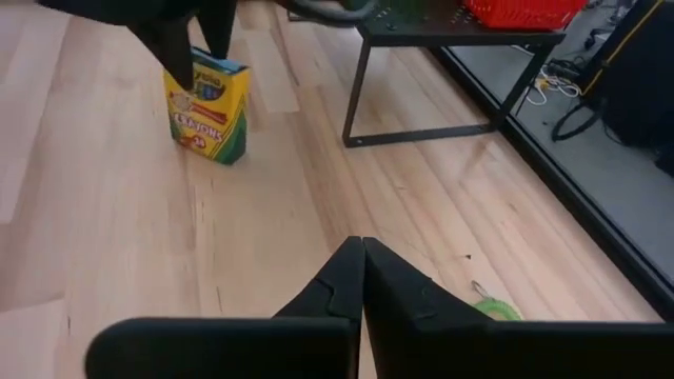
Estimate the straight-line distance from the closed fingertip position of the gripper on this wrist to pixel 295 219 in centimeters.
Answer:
21.4

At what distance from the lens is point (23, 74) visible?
0.388 meters

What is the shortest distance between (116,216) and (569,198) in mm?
458

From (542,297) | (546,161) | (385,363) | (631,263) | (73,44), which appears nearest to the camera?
(385,363)

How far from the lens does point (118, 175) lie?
320 millimetres

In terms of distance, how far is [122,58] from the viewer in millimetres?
434

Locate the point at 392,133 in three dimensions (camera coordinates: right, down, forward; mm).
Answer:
(71, -72, 415)

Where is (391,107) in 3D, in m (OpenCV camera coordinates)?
(0.075, -0.111, 0.450)

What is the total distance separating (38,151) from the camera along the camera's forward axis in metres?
0.324

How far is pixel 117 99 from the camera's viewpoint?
1.260 feet

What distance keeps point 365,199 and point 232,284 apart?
0.151 m

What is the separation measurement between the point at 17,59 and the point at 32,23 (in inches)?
3.38

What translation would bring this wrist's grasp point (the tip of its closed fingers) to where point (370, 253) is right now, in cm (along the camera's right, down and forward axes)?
(-0.1, -0.2, -1.9)

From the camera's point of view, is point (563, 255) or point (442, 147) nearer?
point (563, 255)

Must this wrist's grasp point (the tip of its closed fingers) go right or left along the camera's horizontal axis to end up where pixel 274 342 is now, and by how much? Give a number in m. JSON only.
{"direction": "left", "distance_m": 0.017}

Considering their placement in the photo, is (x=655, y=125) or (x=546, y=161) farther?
(x=655, y=125)

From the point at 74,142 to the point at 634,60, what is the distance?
248.2 centimetres

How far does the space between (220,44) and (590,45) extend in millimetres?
3358

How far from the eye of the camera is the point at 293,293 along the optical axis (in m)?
0.274

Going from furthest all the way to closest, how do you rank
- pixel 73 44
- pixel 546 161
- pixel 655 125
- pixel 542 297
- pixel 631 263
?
1. pixel 655 125
2. pixel 73 44
3. pixel 546 161
4. pixel 631 263
5. pixel 542 297

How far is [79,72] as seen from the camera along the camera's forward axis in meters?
0.404

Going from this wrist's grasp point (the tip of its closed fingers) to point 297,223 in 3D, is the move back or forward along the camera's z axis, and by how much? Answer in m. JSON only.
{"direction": "forward", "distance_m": 0.206}

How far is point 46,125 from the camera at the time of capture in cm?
34.6

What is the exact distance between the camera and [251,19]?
0.543 m

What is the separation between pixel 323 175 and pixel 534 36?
24.7cm

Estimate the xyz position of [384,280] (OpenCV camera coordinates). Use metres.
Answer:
(0.011, 0.020, 0.075)
